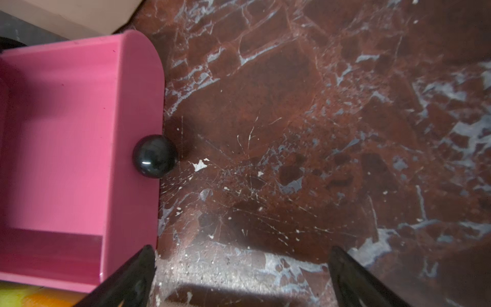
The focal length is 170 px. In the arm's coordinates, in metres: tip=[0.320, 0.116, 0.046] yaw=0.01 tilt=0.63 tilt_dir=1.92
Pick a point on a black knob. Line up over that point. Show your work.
Black knob: at (155, 156)
Where the gripper would land: (252, 232)
Error right in the picture ≈ -0.062 m
Error up in the picture ≈ 0.052 m
Picture right, in the arm's axes = (cos(yaw), sin(yaw)) = (cos(0.01), sin(0.01)) = (1.000, 0.010)
Picture up, in the arm's axes = (-sin(yaw), cos(yaw)) = (-0.010, 1.000)
Move = error right × picture right + error up × picture up = -0.062 × (1.000, 0.010) + 0.052 × (-0.010, 1.000) = (-0.063, 0.051) m
New position = tip + move = (0.320, 0.116) + (-0.063, 0.051) = (0.257, 0.167) m
Distance to move = √((-0.063)² + 0.051²) = 0.081 m
Lined up already (within 0.02 m)? 0.081 ≥ 0.02, so no
